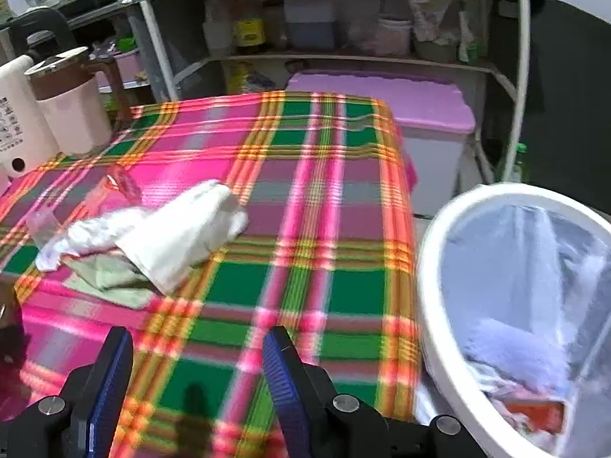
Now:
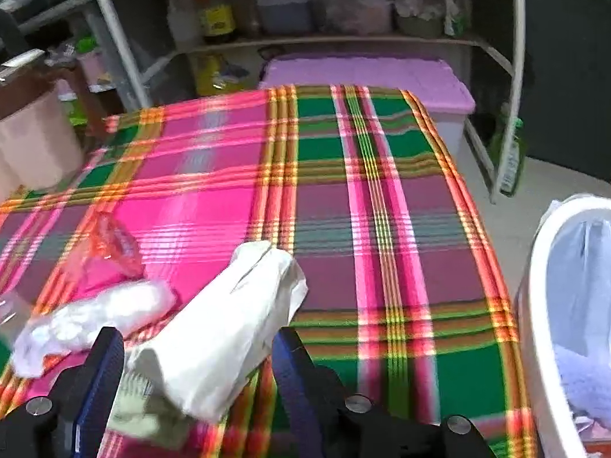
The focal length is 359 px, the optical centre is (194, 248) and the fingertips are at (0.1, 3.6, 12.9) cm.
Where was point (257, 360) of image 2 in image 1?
[200, 255]
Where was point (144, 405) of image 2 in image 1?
[121, 279]
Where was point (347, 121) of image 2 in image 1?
[318, 119]
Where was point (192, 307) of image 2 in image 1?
[159, 213]
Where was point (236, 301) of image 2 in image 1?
[188, 211]
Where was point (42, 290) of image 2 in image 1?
[67, 218]
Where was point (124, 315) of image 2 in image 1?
[120, 227]
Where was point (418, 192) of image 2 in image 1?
[354, 169]
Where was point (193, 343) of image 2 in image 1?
[156, 232]
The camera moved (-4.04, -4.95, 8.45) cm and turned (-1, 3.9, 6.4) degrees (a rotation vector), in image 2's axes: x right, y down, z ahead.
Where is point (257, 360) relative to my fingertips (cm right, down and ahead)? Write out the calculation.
Same point in image 1: (200, 255)
Lens distortion: small
Without the rotation = (200, 255) rotated by (1, -3.9, -6.4) degrees = (176, 249)
Parallax in y = 249 - 360 = -111 px
Pixels from centre = 249 - 248 = 1 px
Depth = (focal length * move down - pixels from centre * move ahead) / parallax = (359 * (-4.95) - 1 * 8.45) / (-111) = (-1777.05 - 8.45) / (-111) = -1785.5 / (-111) = 16.1 cm
Right of the camera: about 3.0 cm
Down from the camera: about 5.3 cm
Offset = (right, down, depth) - fingertips = (3.0, 5.3, 16.1) - (0.1, 3.6, 12.9) = (2.9, 1.7, 3.2) cm
If I closed now, would that point be between the fingertips? no
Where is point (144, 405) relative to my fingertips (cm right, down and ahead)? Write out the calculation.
Same point in image 1: (121, 279)
Lens distortion: too large to triangulate
Estimated depth: about 15.5 cm
Right of the camera: about -2.3 cm
Down from the camera: about 7.3 cm
Offset = (right, down, depth) - fingertips = (-2.3, 7.3, 15.5) - (0.1, 3.6, 12.9) = (-2.4, 3.7, 2.6) cm
If I closed now, would that point be between the fingertips? no
